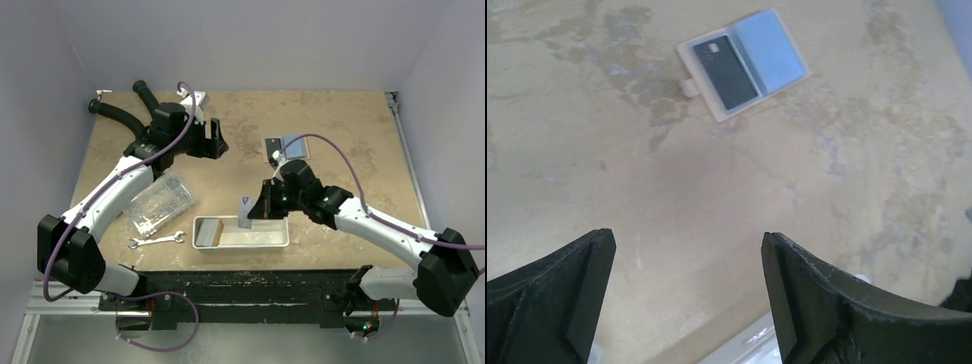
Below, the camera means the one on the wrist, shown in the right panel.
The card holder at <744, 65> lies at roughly 40 cm from the camera.
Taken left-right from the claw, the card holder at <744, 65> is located 6 cm right.
